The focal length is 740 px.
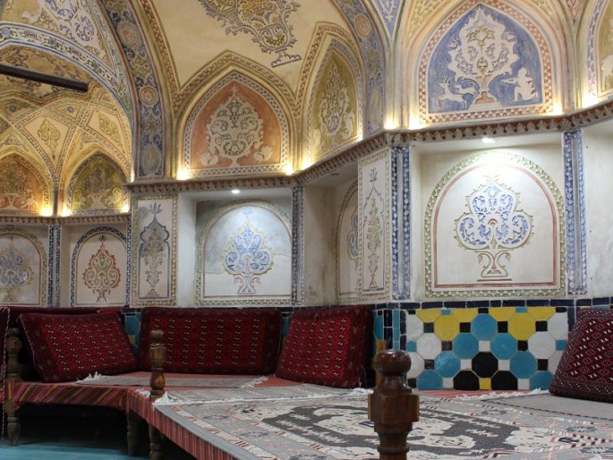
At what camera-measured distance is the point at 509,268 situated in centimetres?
649

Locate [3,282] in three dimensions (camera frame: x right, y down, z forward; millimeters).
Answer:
(-4992, 867, 12425)

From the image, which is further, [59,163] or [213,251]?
[59,163]

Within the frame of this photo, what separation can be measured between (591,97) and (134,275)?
5.50m

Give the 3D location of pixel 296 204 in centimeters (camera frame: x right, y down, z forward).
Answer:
(-11, -29, 858)

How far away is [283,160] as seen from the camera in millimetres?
8747

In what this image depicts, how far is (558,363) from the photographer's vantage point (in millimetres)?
5905

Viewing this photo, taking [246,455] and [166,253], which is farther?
[166,253]

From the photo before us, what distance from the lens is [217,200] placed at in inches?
361

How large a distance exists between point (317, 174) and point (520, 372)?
124 inches

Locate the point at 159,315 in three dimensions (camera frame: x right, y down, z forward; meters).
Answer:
(-1.67, 0.98, 8.51)

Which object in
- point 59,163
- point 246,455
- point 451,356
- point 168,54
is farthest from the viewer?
point 59,163

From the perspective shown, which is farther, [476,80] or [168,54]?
[168,54]

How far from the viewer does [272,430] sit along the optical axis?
4.25 metres

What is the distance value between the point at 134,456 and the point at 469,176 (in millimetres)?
3992

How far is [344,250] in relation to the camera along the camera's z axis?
8283 mm

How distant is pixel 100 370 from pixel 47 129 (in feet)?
19.4

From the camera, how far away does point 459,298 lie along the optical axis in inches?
258

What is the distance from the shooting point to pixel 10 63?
10.0m

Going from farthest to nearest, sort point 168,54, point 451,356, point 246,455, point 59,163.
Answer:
point 59,163 > point 168,54 > point 451,356 > point 246,455

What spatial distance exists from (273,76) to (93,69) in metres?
2.22

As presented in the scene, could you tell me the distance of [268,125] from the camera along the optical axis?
348 inches

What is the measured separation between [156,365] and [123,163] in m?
6.88
